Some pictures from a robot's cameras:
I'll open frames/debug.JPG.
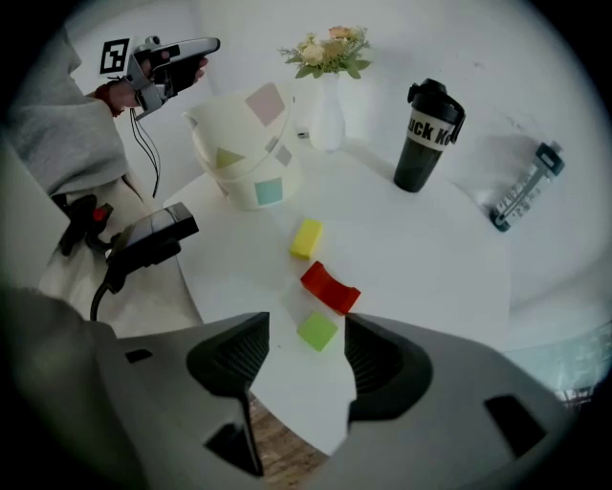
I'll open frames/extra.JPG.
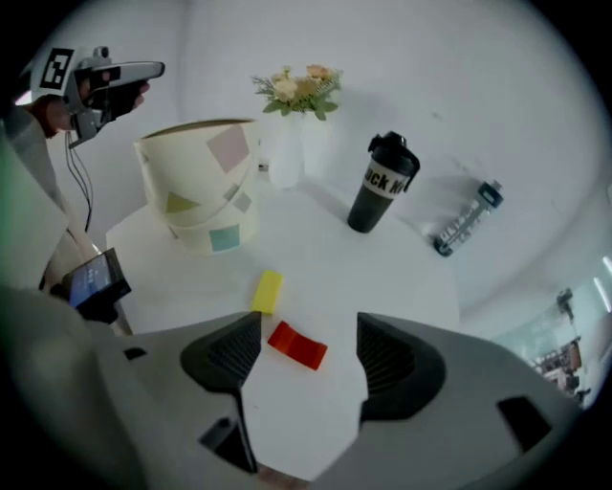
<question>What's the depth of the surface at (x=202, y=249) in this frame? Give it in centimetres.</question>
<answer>20.0 cm</answer>
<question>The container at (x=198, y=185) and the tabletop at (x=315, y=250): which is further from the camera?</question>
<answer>the tabletop</answer>
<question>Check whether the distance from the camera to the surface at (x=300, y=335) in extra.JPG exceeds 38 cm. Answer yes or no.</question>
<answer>no</answer>
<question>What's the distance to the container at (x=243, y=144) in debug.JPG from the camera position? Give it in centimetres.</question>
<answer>15.8 cm</answer>
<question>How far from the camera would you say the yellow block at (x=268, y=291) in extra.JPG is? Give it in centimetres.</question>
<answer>18.8 cm</answer>
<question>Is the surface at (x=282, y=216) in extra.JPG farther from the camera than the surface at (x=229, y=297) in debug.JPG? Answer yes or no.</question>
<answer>yes</answer>
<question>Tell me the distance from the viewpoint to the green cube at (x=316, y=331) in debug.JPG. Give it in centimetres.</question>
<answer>14.3 cm</answer>
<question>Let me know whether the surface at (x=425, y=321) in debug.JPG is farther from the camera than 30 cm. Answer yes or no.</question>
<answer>no</answer>
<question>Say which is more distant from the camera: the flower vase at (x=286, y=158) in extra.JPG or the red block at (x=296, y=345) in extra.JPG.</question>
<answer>the flower vase</answer>
